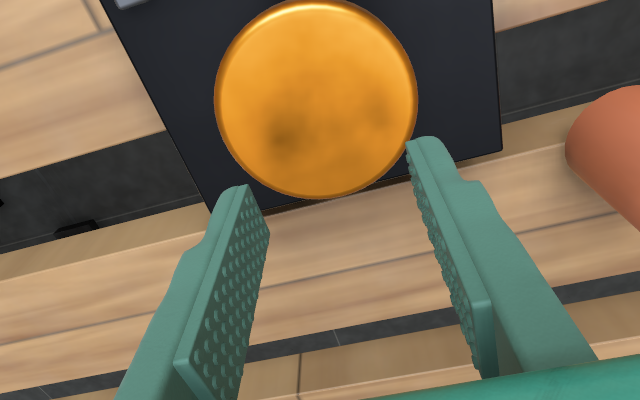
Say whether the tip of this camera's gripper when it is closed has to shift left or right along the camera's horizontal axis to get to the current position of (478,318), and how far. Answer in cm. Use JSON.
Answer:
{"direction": "right", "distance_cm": 2.3}

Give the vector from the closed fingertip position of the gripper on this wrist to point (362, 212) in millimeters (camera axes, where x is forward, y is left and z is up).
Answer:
(148, -26, -17)

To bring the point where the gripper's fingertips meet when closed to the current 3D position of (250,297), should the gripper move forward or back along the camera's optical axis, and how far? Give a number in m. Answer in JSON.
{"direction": "back", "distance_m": 0.033}

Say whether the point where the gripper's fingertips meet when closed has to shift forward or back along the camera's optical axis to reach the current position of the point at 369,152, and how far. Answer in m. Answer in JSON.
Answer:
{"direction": "forward", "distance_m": 0.019}

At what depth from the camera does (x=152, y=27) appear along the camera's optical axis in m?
0.189

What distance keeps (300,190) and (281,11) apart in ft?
0.231

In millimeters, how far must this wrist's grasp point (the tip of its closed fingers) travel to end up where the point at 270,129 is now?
35

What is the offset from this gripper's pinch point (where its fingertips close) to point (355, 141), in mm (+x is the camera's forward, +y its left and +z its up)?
(17, -10, 15)

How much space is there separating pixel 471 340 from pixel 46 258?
37.5 centimetres

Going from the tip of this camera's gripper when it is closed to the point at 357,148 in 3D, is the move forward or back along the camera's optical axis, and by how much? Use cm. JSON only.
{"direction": "forward", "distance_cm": 1.9}

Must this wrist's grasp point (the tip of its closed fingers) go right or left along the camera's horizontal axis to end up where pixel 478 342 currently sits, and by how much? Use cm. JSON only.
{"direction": "right", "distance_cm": 2.4}

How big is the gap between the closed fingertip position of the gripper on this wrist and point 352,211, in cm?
15.0

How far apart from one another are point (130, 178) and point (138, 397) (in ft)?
3.755

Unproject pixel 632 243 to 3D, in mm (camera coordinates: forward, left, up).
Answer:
(304, -234, -33)

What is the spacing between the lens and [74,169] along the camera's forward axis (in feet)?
3.589

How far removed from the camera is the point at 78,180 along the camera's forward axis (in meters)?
1.112

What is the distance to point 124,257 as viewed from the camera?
1.046 feet

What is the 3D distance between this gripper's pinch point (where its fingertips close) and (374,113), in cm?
3.2

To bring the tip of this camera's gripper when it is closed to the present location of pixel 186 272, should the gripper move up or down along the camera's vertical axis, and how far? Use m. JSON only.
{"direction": "down", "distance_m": 0.026}

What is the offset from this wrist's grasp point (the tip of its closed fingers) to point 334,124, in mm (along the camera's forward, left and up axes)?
(13, -1, 22)
